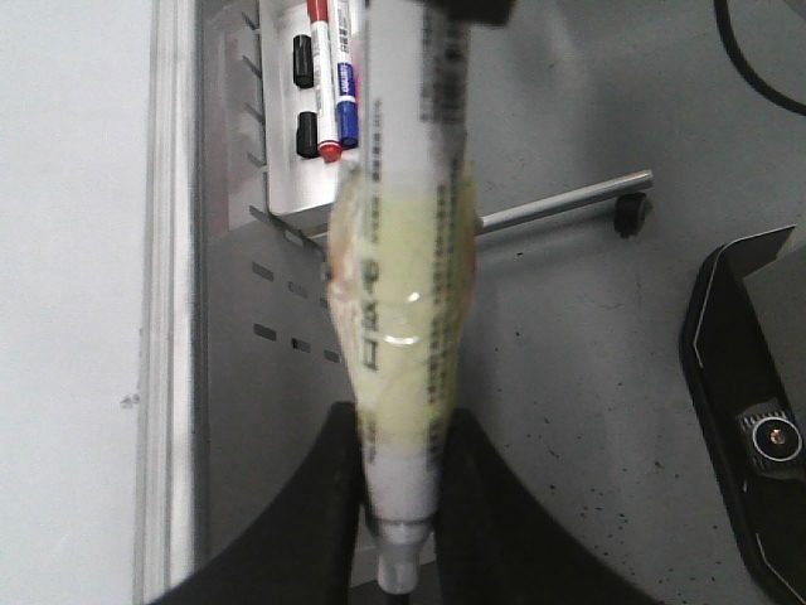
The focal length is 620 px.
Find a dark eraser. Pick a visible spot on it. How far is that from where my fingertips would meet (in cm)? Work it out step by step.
Where the fingertips would meet: at (401, 454), depth: about 11.6 cm
Dark eraser: at (304, 56), depth: about 47.3 cm
Forward = object depth - fingertip depth = 47.3 - 11.6 = 35.7 cm
Right of the fingertips: about -7.5 cm
Down from the fingertips: about -20.1 cm
Total distance = sqrt(forward^2 + right^2 + down^2) = sqrt(35.7^2 + (-7.5)^2 + (-20.1)^2) = 41.7 cm
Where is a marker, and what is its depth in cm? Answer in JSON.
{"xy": [329, 145], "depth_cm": 43.8}
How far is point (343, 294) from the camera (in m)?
0.100
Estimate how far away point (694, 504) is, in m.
0.927
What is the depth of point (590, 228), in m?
1.112
